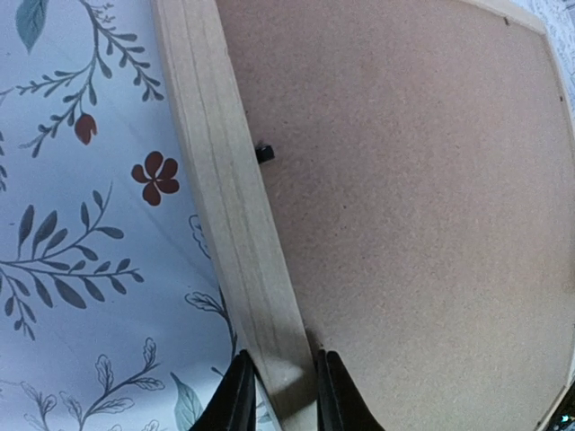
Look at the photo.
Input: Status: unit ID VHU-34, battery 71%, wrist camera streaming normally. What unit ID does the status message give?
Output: The unit ID is VHU-34.
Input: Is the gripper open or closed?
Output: Partly open, around the wooden edge
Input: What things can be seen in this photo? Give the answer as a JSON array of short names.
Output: ["brown board", "pale wooden edge strips", "floral-patterned cloth", "black gripper fingers", "small black object"]
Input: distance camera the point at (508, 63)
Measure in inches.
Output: About 5.9 inches.
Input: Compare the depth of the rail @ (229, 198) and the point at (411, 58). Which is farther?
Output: The point at (411, 58) is further away.
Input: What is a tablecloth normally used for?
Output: It is used to cover and protect or decorate a table.
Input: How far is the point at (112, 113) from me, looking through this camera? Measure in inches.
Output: Its depth is about 3.5 inches.
